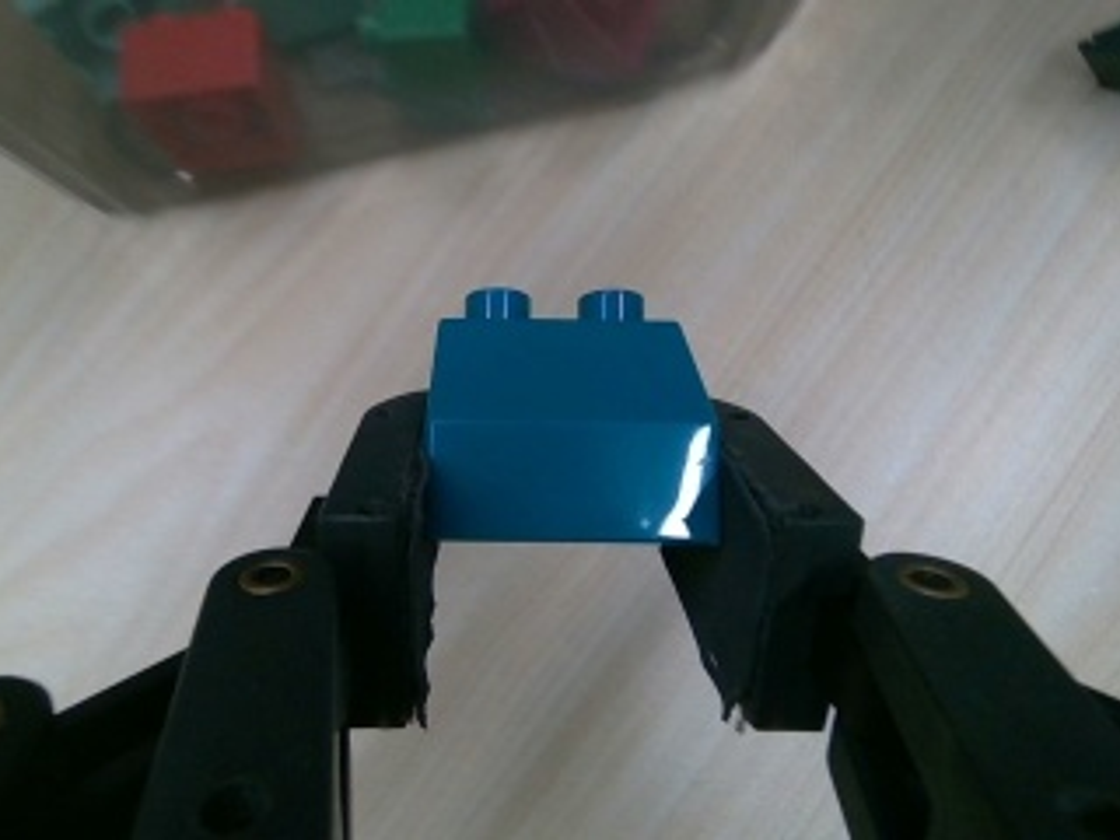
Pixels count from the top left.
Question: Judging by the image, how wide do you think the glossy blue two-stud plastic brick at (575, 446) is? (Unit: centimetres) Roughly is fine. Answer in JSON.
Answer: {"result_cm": 3}

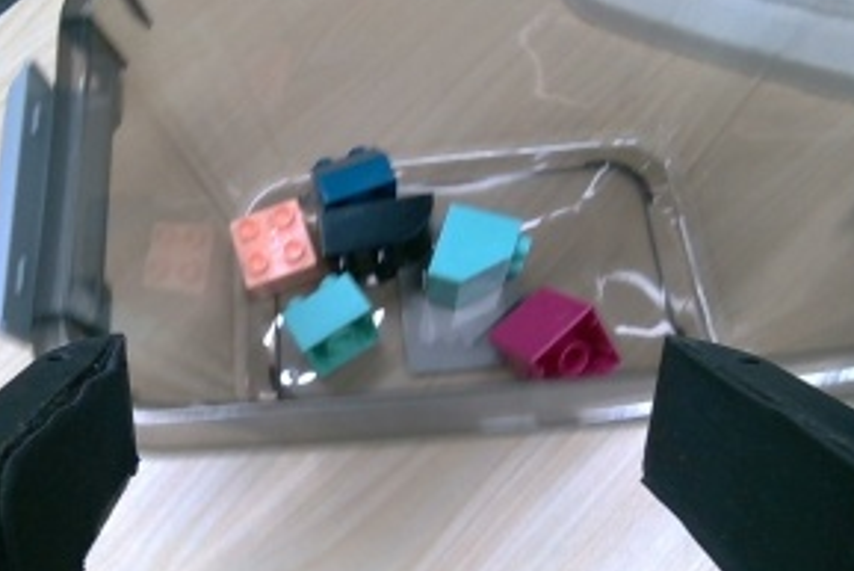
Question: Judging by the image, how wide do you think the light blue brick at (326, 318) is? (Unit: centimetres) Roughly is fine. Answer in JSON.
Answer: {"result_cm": 3}

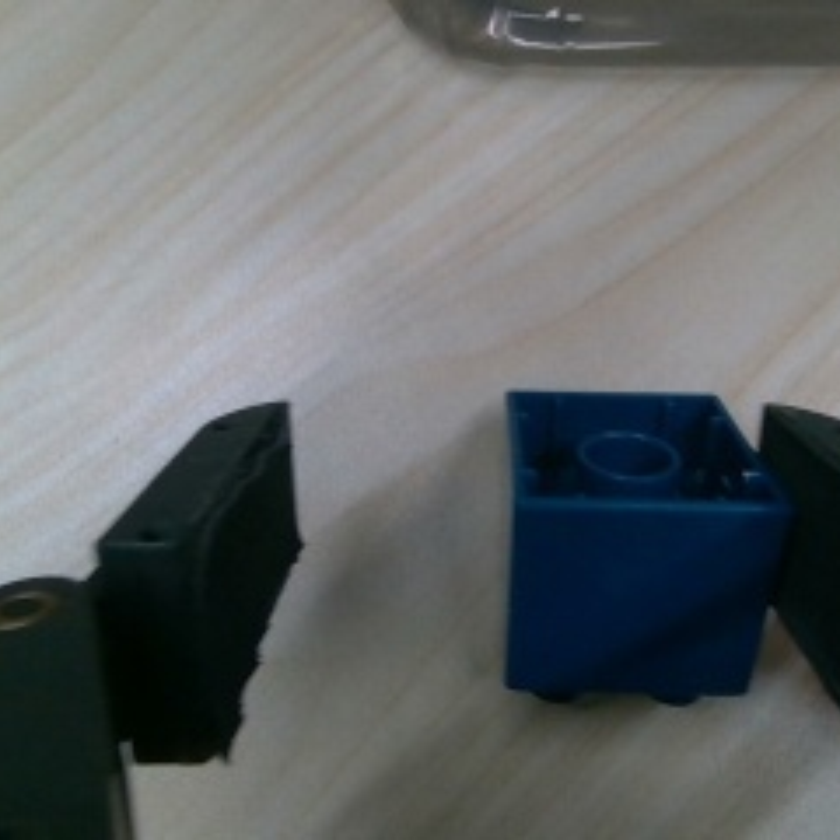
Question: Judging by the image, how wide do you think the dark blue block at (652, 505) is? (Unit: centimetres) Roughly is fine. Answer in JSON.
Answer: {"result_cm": 3}

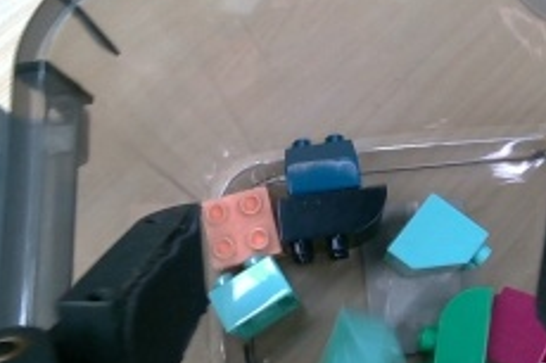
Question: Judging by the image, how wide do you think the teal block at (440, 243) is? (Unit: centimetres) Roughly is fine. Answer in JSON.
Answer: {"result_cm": 3}

